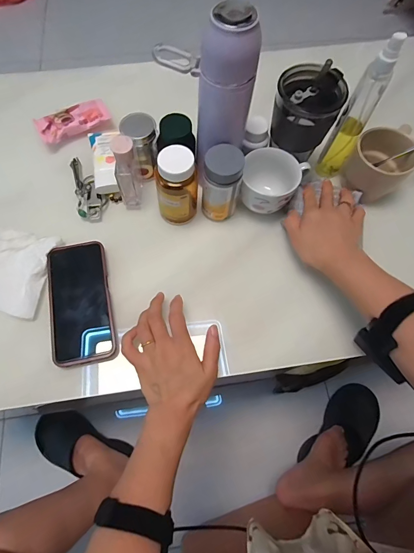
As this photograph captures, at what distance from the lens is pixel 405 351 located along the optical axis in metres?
0.330

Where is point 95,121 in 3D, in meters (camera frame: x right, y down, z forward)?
(-0.188, -0.261, 0.534)

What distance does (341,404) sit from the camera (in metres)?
0.787

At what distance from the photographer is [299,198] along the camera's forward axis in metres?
0.483

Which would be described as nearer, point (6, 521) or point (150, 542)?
point (150, 542)

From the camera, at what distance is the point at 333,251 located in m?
0.407

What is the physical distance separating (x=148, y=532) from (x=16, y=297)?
31.9 centimetres

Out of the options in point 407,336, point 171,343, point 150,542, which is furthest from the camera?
point 171,343

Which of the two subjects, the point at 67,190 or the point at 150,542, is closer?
the point at 150,542

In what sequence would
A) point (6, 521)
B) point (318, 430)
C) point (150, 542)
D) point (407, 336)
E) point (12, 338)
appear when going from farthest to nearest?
1. point (318, 430)
2. point (12, 338)
3. point (6, 521)
4. point (407, 336)
5. point (150, 542)

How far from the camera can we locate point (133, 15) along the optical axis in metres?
1.485

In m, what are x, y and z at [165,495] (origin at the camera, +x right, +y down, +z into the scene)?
(-0.042, 0.214, 0.322)

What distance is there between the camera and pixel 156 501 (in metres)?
0.315

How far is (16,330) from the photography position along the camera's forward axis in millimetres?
602

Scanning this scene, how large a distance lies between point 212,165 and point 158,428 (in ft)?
1.026

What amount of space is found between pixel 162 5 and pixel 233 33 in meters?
1.601

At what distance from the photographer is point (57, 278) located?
0.435 metres

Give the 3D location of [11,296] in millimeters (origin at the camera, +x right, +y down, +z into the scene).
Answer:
(-268, 27, 433)

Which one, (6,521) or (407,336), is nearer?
(407,336)

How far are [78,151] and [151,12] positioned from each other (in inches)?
55.27

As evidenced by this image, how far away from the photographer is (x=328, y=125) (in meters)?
0.428

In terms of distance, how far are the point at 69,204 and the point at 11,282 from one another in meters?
0.147

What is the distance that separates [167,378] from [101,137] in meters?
0.407
